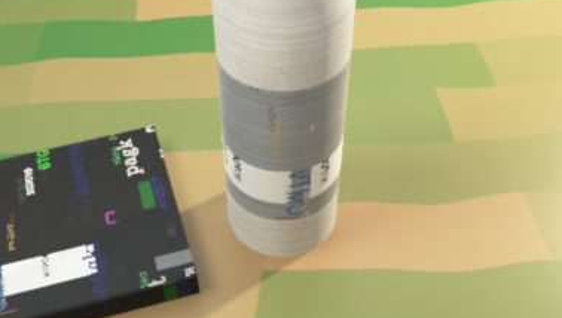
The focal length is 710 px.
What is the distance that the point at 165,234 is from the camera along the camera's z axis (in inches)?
18.58

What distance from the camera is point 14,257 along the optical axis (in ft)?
1.500

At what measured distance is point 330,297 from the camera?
1.525 feet

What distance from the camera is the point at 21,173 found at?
1.664 ft

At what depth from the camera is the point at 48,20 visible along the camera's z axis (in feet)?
2.189

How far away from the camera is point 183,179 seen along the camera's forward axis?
1.744 ft

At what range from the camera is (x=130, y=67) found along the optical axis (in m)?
0.619

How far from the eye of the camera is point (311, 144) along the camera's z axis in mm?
410

